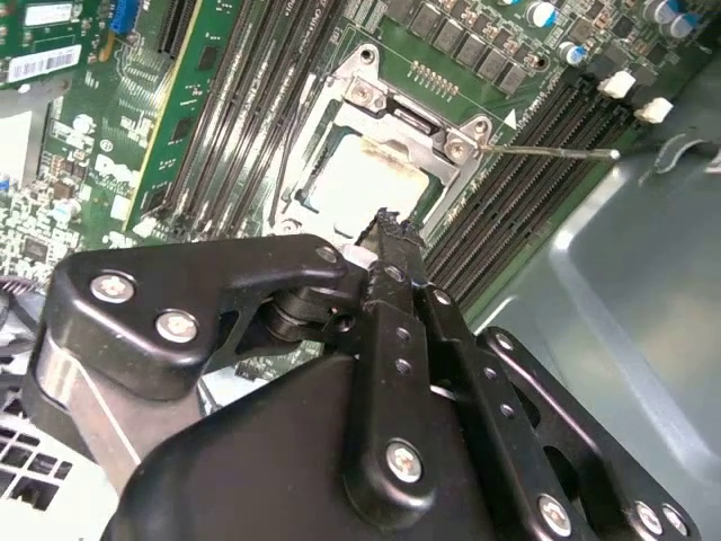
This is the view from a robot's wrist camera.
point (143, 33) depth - 0.171 m
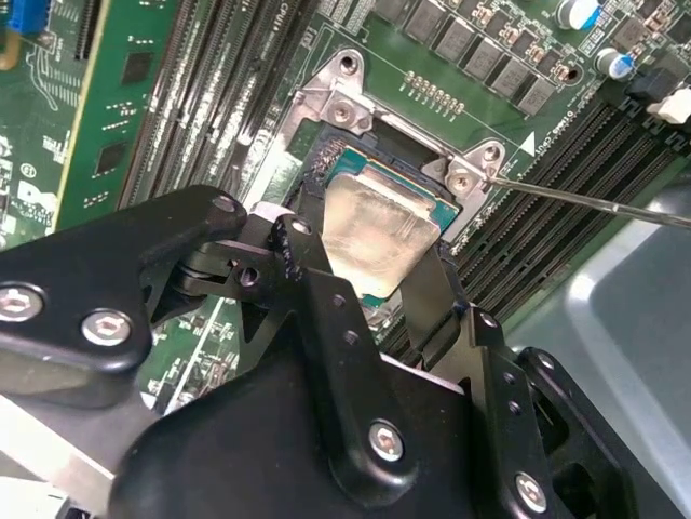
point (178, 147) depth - 0.143 m
